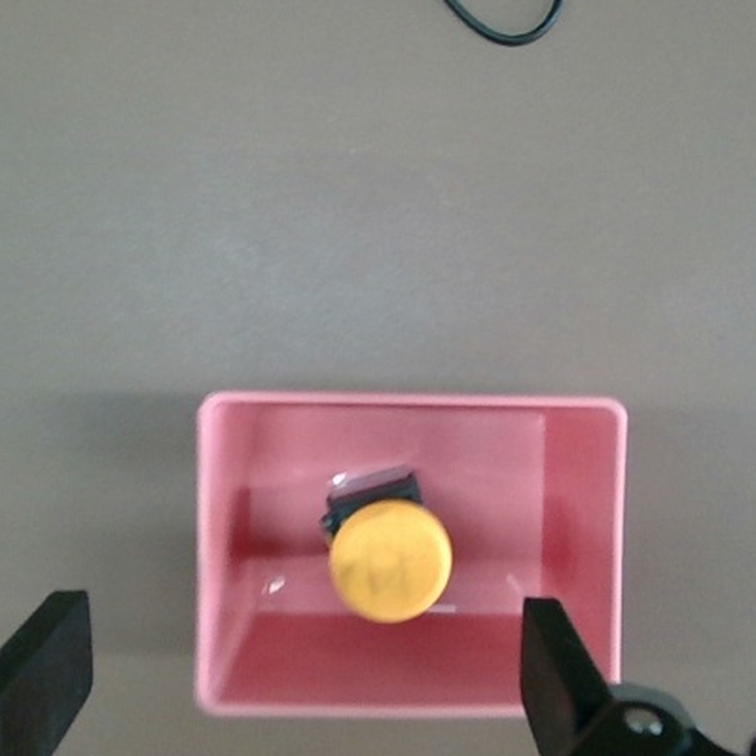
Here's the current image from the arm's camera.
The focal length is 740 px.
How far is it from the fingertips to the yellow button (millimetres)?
I estimate 74 mm.
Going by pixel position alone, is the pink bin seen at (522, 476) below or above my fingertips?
The pink bin seen at (522, 476) appears above the fingertips in the picture.
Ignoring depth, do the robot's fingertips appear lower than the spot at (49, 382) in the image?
Yes.
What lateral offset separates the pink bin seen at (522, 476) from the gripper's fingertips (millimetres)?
Around 82 mm to the right.
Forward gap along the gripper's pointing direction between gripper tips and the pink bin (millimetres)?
Around 152 mm forward.
